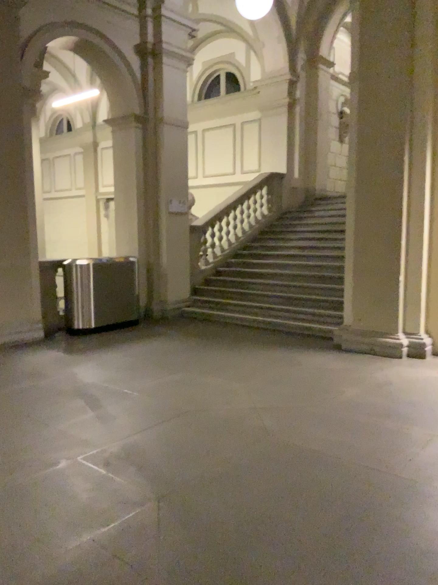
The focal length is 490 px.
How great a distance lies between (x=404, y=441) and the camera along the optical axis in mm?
3189

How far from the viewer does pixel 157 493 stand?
2.56 m

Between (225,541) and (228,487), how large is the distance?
0.47 m

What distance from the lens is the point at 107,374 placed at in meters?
4.64

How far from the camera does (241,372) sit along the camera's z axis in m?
4.71

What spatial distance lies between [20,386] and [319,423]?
2629mm

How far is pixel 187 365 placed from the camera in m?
4.93

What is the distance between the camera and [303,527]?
2.26 metres

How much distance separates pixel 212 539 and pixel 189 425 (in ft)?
4.30

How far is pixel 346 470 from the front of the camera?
9.18 ft

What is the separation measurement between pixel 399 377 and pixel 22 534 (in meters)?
3.46

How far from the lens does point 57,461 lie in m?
2.92

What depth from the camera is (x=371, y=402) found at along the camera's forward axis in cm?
390

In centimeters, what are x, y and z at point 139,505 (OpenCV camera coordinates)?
(-40, 110, 245)

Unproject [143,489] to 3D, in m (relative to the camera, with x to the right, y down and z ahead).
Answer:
(-0.40, 1.08, 2.61)

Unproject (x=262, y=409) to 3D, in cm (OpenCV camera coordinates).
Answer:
(34, 95, 378)

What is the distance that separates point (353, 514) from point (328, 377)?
2239mm
